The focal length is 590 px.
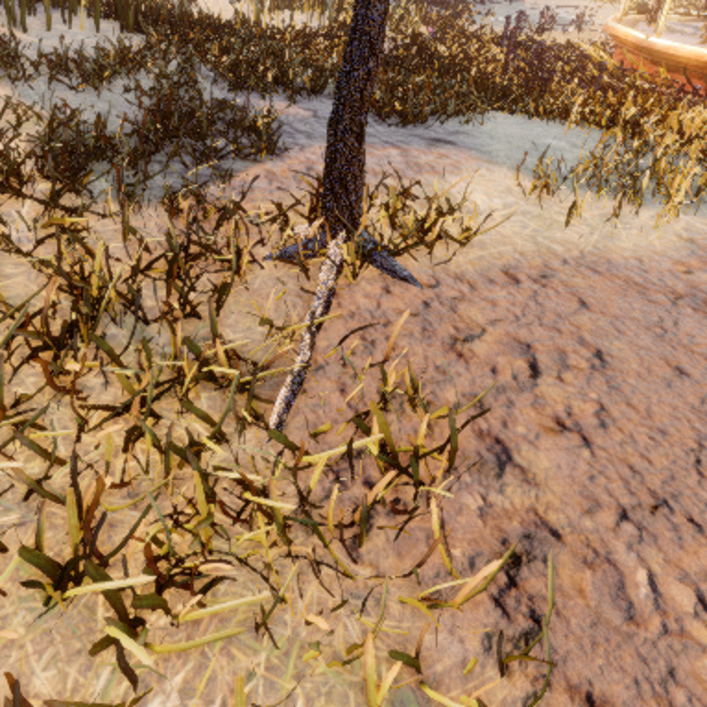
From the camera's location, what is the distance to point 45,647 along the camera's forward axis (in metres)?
1.83

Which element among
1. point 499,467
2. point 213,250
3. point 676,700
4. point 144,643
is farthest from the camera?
point 213,250

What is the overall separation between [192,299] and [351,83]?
150 cm

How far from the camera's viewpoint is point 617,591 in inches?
91.3

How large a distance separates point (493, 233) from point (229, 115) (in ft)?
10.7

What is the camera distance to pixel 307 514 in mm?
2187

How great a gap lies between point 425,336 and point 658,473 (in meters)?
1.33

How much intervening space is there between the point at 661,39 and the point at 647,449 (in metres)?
12.9

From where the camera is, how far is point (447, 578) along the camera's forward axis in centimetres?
226

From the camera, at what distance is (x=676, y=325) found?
377 centimetres

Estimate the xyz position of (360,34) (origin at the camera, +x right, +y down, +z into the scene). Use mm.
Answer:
(41, -1740, 3012)

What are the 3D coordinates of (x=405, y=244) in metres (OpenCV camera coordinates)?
(0.38, -0.82, 4.28)

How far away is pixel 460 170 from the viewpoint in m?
5.54

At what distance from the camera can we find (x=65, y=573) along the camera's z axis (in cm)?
185

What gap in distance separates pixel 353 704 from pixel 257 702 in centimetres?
28

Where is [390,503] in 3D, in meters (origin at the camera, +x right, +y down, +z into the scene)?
(0.14, 0.54, 2.28)

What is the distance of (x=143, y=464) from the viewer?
7.95ft

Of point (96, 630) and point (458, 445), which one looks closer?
point (96, 630)

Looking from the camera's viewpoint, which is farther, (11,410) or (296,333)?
(296,333)

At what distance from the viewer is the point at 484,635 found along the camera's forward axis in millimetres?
2119

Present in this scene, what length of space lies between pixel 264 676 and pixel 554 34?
23.2 m

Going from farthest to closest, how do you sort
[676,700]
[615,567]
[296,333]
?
[296,333], [615,567], [676,700]

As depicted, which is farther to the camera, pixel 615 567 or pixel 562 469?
pixel 562 469
